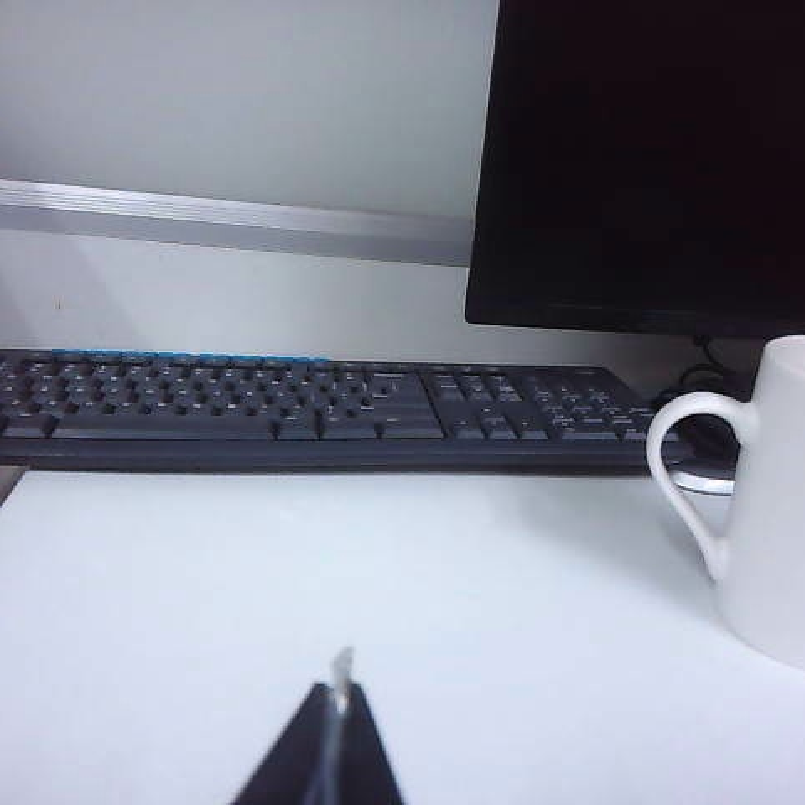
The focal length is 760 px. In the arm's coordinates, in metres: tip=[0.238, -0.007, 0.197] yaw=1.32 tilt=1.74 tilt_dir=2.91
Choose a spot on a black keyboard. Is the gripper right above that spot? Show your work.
Black keyboard: at (269, 405)
Spot straight below the gripper: below the picture
Offset right in the picture ~ -0.072 m
Offset up in the picture ~ 0.348 m
Picture right, in the arm's axes = (cos(yaw), sin(yaw)) = (cos(1.32), sin(1.32)) = (0.248, 0.969)
Picture up, in the arm's axes = (-sin(yaw), cos(yaw)) = (-0.969, 0.248)
Move = offset right * picture right + offset up * picture up = -0.072 * (0.248, 0.969) + 0.348 * (-0.969, 0.248) = (-0.355, 0.017) m
Target = tip + move = (0.238, -0.007) + (-0.355, 0.017) = (-0.117, 0.010) m
Length of the move = sqrt((-0.355)**2 + 0.017**2) = 0.355 m
Lined up (within 0.02 m)? 0.355 >= 0.02, so no
